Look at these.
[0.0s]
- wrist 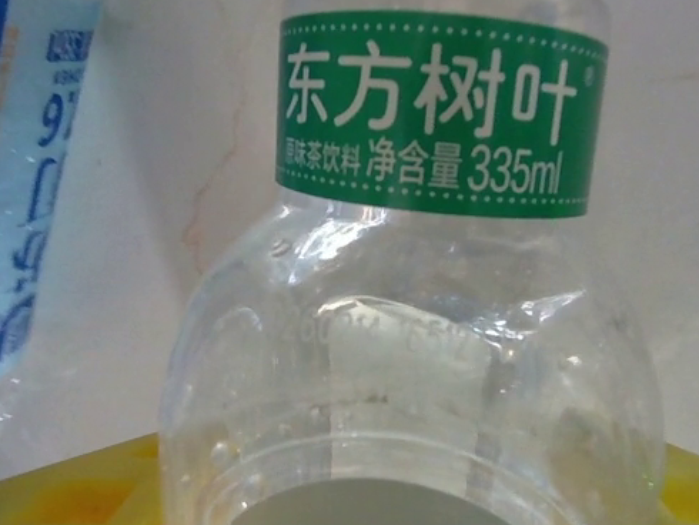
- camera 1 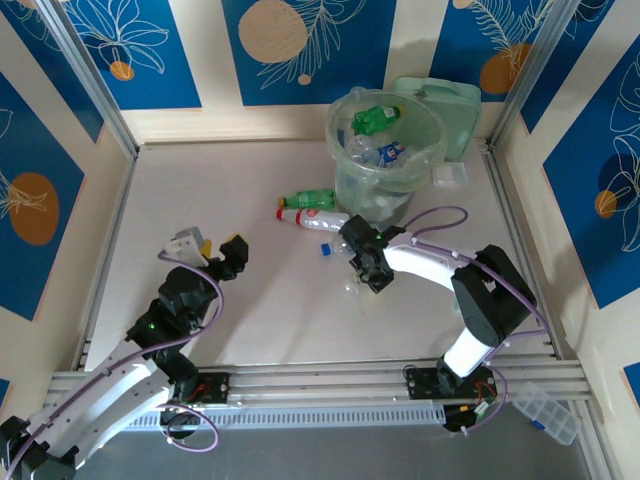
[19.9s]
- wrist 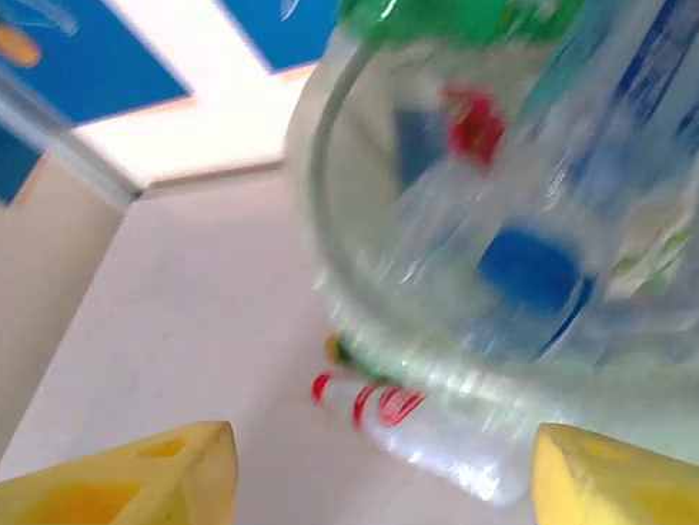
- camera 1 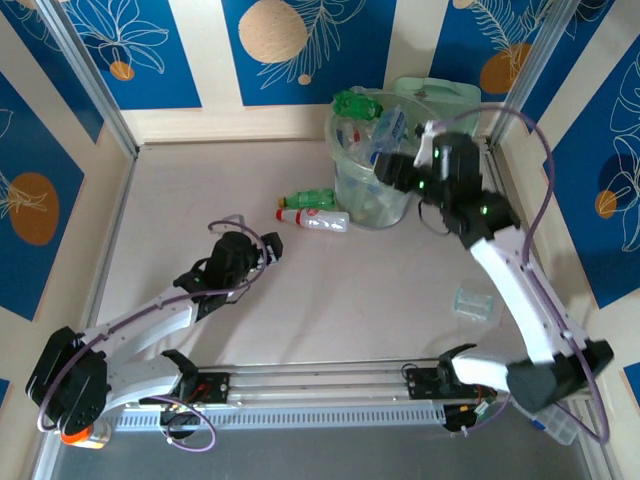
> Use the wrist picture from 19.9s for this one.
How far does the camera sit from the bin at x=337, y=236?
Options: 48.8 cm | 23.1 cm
23.1 cm
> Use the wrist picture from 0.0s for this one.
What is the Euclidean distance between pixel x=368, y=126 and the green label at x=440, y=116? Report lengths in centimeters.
1.0 cm
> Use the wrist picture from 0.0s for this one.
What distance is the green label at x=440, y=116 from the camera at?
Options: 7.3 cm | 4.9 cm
7.3 cm
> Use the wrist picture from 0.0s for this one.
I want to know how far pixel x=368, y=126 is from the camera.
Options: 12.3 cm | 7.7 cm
7.7 cm
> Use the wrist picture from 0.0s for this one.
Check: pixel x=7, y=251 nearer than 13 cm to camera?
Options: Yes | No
Yes
